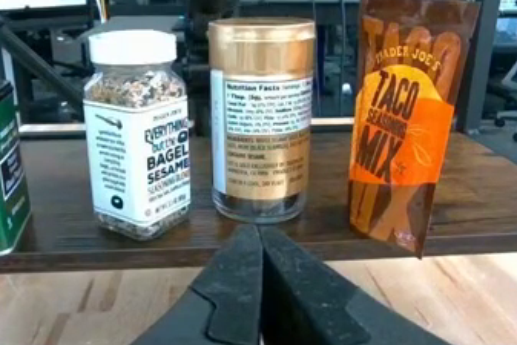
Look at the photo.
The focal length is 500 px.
Operator: Would you be wrong to say the white-capped bagel seasoning jar located at (x=137, y=134) is in neither the centre nor the right of the picture?
Robot: no
Operator: If the gold-lidded jar located at (x=260, y=115) were mistakenly moved to exactly where the taco mix pouch located at (x=410, y=115) is, would it shift to the right or left?
Robot: right
Operator: If a pointer moved straight across the picture from right to left, would it pass the taco mix pouch located at (x=410, y=115) before the gold-lidded jar located at (x=260, y=115)?
Robot: yes
